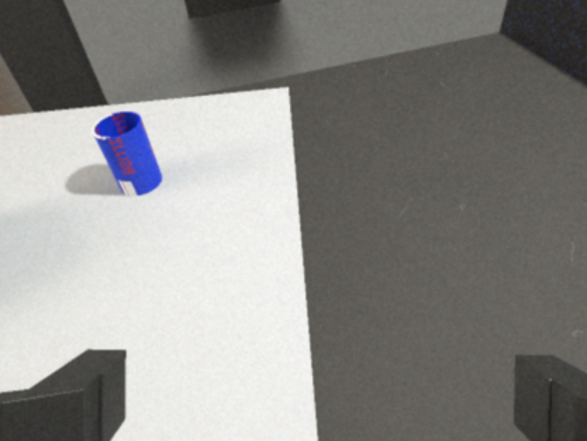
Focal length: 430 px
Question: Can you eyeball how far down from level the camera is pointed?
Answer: approx. 47 deg

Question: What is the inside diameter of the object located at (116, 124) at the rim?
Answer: approx. 2.8cm

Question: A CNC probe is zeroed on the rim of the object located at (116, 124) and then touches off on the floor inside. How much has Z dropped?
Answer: approx. 4.5cm

